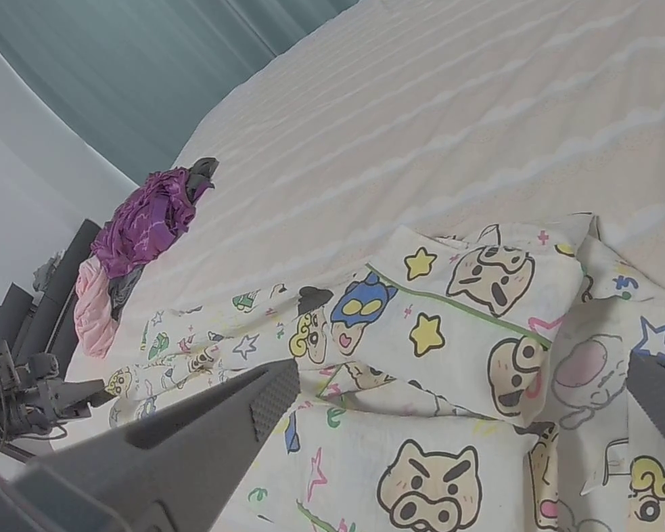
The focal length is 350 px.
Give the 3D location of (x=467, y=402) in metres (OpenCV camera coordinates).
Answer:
(0.056, 0.063, 0.147)

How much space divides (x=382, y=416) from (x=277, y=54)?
180.7 centimetres

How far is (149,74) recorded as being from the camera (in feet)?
5.921

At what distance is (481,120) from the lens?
275mm

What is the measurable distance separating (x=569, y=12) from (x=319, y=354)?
42.0 centimetres

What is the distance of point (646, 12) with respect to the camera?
0.581 ft

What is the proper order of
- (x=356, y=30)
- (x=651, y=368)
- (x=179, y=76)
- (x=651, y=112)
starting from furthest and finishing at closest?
(x=179, y=76) → (x=356, y=30) → (x=651, y=112) → (x=651, y=368)

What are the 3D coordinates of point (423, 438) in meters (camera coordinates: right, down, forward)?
(0.037, 0.080, 0.155)

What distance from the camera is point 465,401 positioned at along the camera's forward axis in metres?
0.149

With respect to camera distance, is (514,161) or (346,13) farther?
(346,13)

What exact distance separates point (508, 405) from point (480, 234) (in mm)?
119

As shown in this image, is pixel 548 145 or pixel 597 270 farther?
pixel 548 145

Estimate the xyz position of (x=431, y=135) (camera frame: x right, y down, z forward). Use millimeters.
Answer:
(92, -126, 316)

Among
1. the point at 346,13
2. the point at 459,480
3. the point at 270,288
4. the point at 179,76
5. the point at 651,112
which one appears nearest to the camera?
the point at 459,480

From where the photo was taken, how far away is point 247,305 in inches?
15.37

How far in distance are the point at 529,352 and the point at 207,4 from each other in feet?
6.325

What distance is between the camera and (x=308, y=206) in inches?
16.24

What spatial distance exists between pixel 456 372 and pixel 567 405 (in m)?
0.058

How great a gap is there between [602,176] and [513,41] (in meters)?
0.236

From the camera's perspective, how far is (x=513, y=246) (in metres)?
0.165

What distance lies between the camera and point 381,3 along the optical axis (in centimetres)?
80.5

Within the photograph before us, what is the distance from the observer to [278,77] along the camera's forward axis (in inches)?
41.12

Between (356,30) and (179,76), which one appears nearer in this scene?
(356,30)
